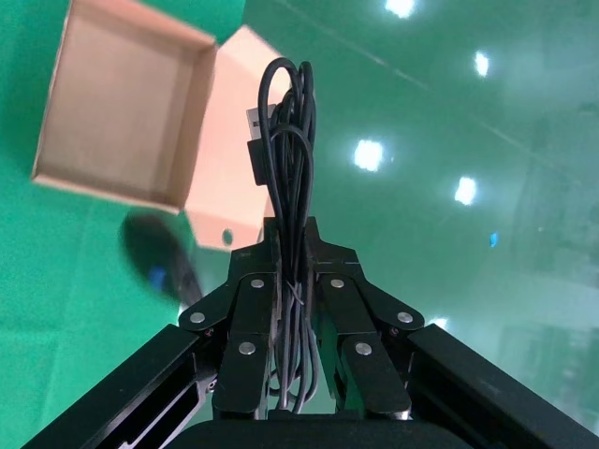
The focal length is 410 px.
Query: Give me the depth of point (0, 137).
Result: 430 mm
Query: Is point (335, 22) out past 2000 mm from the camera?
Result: No
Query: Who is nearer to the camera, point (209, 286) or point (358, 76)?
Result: Point (209, 286)
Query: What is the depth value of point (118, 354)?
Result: 528 mm
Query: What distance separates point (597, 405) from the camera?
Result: 1710 mm
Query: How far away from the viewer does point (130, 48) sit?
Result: 504 mm
